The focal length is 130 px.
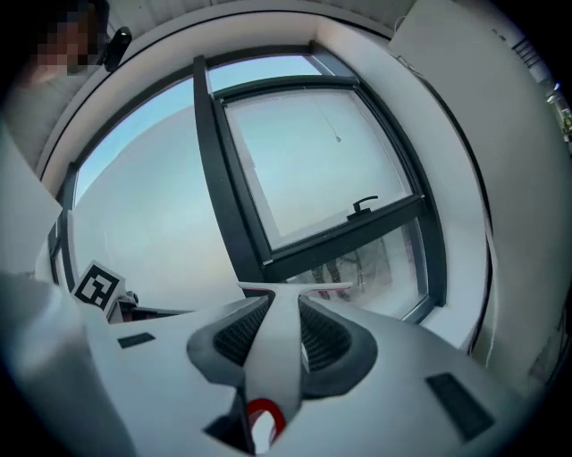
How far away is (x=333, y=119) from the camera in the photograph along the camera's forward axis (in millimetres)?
566

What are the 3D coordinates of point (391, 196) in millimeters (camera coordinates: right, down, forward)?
(536, -178, 561)

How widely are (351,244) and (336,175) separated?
0.307m

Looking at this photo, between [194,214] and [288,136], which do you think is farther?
[288,136]

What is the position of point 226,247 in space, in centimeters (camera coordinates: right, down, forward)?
(-16.8, 4.6, 37.7)

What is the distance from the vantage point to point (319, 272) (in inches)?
19.42

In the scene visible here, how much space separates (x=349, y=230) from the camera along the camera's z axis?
0.471 m

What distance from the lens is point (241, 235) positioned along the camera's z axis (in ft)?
1.266

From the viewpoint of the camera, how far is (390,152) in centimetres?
56.4

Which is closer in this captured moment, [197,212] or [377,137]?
[197,212]

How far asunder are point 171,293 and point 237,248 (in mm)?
389

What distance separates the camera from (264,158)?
529 millimetres

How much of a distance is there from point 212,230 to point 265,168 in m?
0.326

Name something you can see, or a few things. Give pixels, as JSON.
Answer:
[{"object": "squeegee handle", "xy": [279, 344]}]

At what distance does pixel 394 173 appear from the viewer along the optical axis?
576mm

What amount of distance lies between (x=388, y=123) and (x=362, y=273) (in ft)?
2.600

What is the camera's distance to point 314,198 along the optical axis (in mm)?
533

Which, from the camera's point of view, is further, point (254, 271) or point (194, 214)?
point (194, 214)
